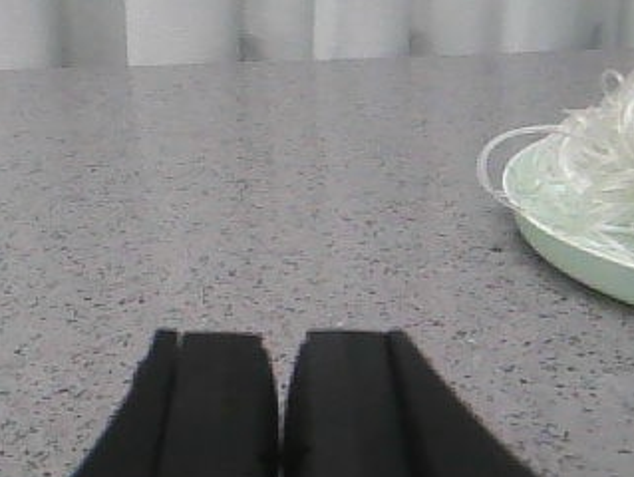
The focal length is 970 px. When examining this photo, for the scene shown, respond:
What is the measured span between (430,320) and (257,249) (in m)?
0.088

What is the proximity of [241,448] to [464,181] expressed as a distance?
1.252 feet

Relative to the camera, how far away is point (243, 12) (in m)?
0.730

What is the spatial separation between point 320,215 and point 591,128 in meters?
0.119

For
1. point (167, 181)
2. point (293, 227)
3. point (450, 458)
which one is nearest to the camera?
point (450, 458)

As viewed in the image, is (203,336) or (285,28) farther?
(285,28)

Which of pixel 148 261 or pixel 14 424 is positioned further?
pixel 148 261

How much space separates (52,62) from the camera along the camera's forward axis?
27.96 inches

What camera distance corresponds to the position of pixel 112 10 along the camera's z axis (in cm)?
73.5

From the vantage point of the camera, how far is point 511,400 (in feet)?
0.969

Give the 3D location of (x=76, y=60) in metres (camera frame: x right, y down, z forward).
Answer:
(-0.189, -0.140, 0.753)

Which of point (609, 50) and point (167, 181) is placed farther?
point (609, 50)

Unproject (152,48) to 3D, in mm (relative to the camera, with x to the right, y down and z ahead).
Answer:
(-119, -137, 691)

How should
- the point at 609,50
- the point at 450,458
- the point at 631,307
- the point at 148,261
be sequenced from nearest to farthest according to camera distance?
the point at 450,458 < the point at 631,307 < the point at 148,261 < the point at 609,50

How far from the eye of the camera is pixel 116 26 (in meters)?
0.737

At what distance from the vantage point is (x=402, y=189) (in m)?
0.457

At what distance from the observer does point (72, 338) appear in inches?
13.17

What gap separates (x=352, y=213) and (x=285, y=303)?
0.088 m

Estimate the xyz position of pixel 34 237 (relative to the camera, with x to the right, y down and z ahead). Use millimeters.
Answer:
(-121, 0, 416)

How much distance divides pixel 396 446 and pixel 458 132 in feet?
1.477

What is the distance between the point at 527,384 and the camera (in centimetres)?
30.3

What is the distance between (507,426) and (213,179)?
0.766ft

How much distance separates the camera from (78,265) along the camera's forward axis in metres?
0.388
